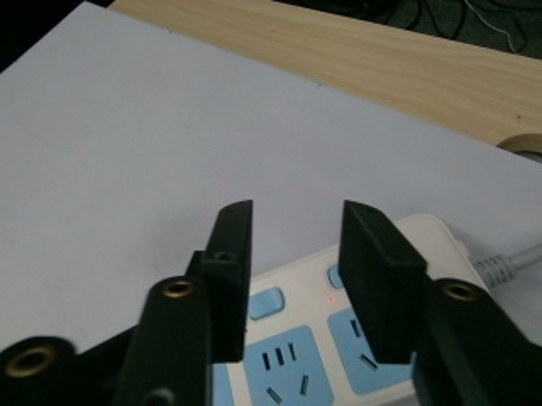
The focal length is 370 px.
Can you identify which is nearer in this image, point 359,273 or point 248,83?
point 359,273

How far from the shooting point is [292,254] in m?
0.22

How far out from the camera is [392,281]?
7.3 centimetres

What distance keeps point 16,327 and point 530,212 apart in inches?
12.88

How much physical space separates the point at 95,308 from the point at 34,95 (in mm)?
296

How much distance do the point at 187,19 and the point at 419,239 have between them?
1.252 ft

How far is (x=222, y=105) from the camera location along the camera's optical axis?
11.84 inches

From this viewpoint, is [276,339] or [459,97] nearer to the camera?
[276,339]

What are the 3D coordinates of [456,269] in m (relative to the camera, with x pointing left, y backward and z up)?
(-0.080, -0.161, -0.029)

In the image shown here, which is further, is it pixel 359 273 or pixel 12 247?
pixel 12 247

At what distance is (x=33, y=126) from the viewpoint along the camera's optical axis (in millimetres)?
374

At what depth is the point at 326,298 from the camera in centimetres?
17.0

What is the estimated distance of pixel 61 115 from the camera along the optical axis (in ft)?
1.20

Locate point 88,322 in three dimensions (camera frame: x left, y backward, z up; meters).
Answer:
(0.118, -0.235, -0.078)

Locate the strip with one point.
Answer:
(300, 356)

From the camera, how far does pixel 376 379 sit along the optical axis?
0.485 ft

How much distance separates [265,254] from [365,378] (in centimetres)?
9.2

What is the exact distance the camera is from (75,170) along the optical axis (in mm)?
317
